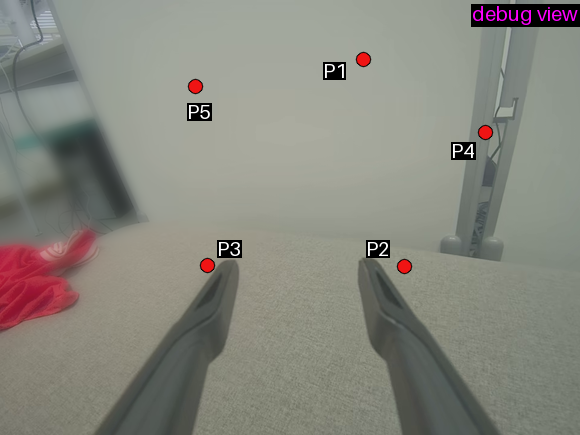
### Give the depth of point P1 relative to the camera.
551 mm

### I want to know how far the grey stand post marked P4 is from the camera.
519 mm

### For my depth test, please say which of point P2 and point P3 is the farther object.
Point P3

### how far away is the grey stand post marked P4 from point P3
512 mm

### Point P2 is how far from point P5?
631 mm

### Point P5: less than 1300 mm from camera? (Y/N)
Y

